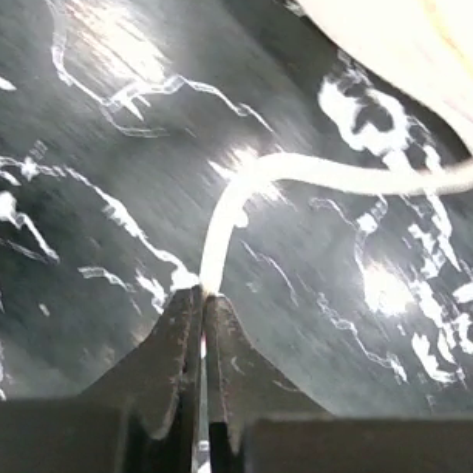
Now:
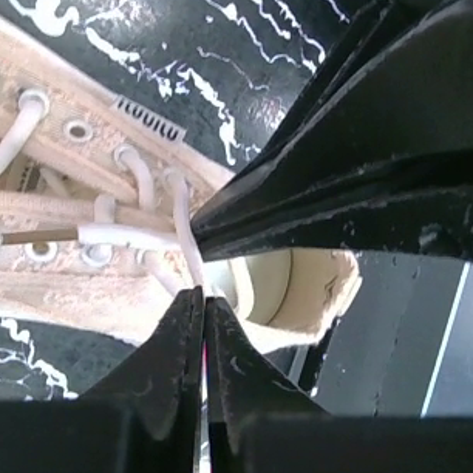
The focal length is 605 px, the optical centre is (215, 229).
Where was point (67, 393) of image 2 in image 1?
[443, 239]
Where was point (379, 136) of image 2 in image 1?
out of view
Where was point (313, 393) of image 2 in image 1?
out of view
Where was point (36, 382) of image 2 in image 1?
[427, 217]
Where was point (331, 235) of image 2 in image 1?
out of view
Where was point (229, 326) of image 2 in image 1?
on the gripper
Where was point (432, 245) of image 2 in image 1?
out of view
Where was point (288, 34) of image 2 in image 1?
out of view
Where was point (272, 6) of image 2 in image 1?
out of view
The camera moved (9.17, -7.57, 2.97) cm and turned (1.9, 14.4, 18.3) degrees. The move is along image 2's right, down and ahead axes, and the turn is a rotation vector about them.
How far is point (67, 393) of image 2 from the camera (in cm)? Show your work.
Same point in image 1: (443, 239)
Lens distortion: small
Without the rotation = (443, 239) rotated by (-1.9, -14.4, -18.3) degrees = (279, 213)
Parallax in x = 279 − 67 = 212 px
Pixels from centre = 279 − 215 = 64 px
Depth = (focal length × move right − pixels from centre × move ahead) / parallax = (605 × 9.17 − 64 × 2.97) / 212 = (5547.85 − 190.08) / 212 = 5357.77 / 212 = 25.3 cm
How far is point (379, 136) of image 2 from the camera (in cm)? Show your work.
Same point in image 1: out of view, so can't triangulate
Depth ≈ 10.7 cm
